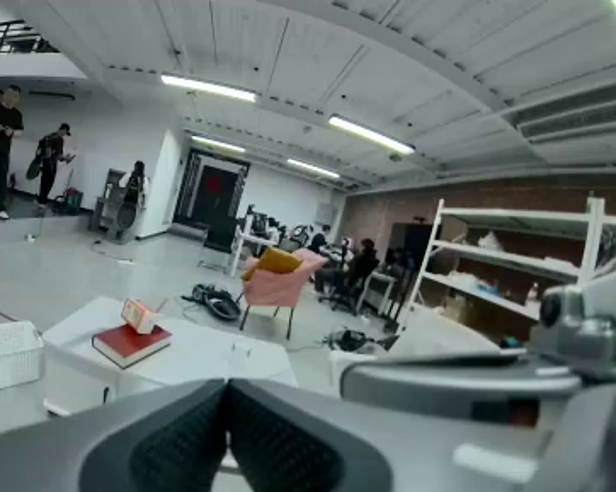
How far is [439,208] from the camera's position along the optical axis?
11.320ft

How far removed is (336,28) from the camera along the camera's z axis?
1.781 m

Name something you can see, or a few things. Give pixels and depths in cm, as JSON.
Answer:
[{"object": "book", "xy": [130, 346], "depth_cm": 69.3}]

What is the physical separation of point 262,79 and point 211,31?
99.6cm

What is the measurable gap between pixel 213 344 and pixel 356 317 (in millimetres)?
3399

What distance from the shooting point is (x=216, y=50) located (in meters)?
2.474

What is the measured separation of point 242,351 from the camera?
1.078 metres

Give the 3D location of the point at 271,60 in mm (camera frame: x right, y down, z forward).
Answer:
(-298, -2158, 2635)

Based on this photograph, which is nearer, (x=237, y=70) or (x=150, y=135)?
(x=237, y=70)

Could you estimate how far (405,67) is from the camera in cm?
233.6

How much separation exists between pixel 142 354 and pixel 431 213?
15.493 ft

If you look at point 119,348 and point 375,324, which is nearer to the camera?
point 119,348

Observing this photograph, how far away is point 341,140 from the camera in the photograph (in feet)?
15.575

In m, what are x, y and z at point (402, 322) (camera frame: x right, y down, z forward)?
(1.331, 1.032, 3.588)

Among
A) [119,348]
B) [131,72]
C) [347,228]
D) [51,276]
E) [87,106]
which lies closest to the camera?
[119,348]

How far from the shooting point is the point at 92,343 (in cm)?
64.6

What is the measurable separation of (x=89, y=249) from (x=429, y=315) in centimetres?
386.3

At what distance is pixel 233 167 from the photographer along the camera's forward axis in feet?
18.346
